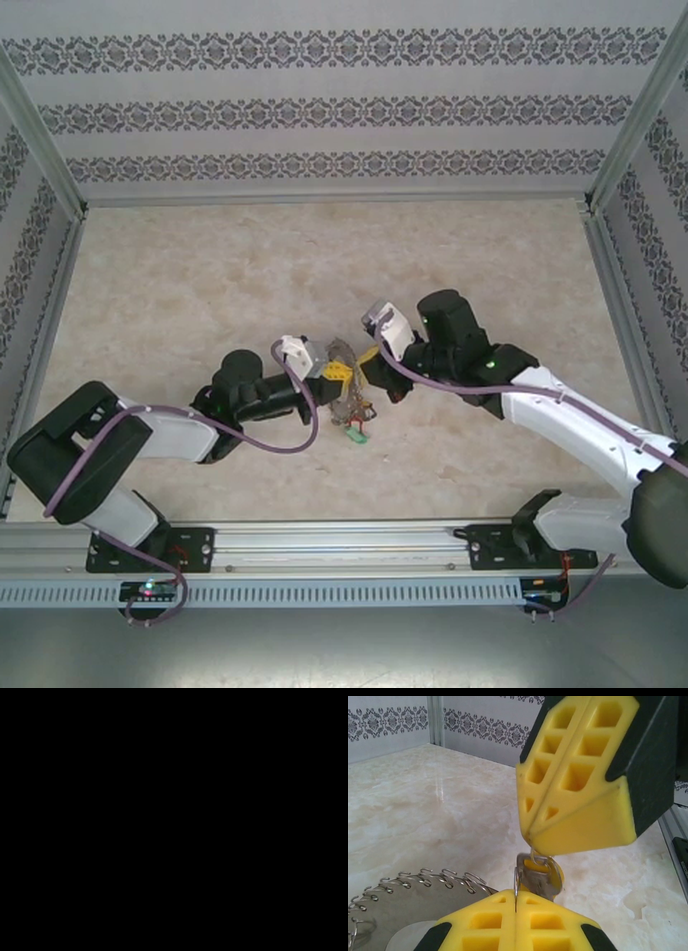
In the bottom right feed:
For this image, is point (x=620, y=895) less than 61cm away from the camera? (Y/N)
Y
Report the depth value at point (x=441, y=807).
Close to 39.2cm.
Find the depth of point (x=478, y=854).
Estimated at 30.7cm.
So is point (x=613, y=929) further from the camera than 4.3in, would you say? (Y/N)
Y
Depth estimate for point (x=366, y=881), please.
Maybe 24.3cm.
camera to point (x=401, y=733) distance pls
63.1cm from the camera.
